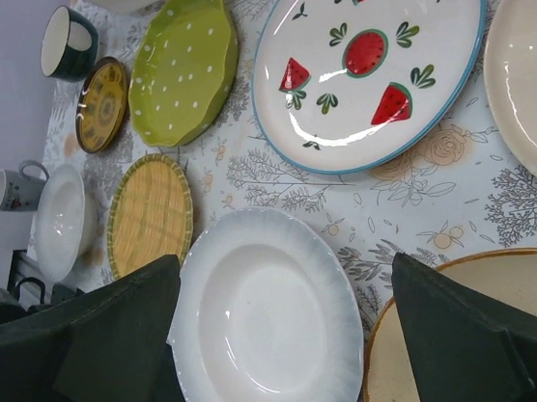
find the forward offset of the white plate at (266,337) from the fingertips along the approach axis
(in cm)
5.0 cm
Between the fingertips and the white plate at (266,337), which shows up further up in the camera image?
the fingertips
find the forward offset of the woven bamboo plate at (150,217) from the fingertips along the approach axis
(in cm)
21.8 cm
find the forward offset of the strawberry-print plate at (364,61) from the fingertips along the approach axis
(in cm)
21.0 cm
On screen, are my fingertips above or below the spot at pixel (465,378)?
above
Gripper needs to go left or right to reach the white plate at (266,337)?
left
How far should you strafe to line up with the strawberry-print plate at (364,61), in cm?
right by 6.2 cm
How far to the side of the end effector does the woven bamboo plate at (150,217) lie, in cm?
left by 17.4 cm
